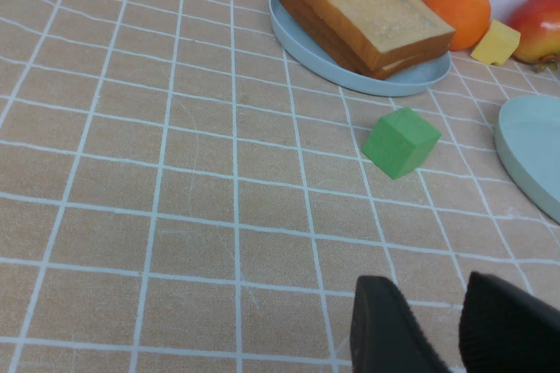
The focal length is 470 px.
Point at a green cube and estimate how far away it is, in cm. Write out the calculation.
Pixel: (403, 138)
Opposite edges: (379, 168), (419, 116)
Size in pixels = √((419 - 379)² + (168 - 116)²) = 66 px
Real size ≈ 4.6 cm
Distance from the camera = focal length · real size / size in pixels = 470 · 4.6 / 66 = 32.8 cm
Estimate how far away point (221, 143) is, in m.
0.321
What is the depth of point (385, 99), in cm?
41.8
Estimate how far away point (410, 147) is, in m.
0.323
